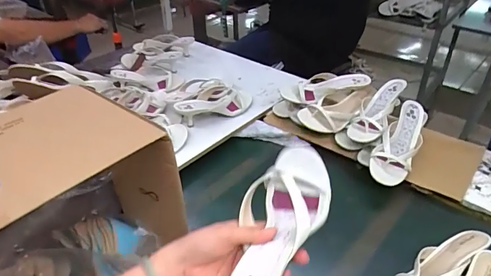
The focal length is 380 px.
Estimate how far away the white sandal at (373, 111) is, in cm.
99.5
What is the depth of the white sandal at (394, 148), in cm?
90.5
